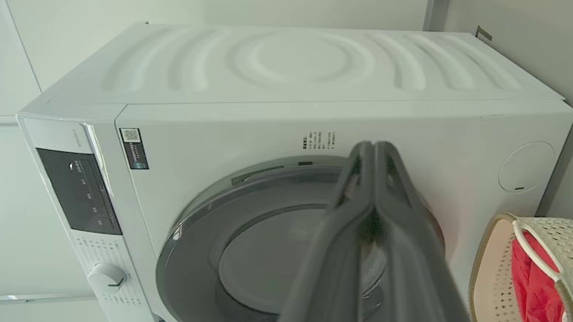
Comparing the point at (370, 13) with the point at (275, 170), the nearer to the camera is the point at (275, 170).
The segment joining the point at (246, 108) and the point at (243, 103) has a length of 18 mm.
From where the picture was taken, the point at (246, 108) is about 526 mm away.
